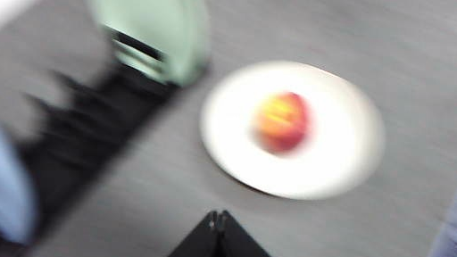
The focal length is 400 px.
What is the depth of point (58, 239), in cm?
48.4
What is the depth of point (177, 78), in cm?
55.7
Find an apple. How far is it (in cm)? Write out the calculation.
Pixel: (284, 120)
Edge pixels: (256, 131), (309, 113)
Size in the image = sqrt((309 - 256)**2 + (131 - 113)**2) = 56 px
True size ~ 6.4 cm
Depth = focal length * true size / size in the image = 400 * 6.4 / 56 = 45.7 cm
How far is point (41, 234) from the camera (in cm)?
48.3
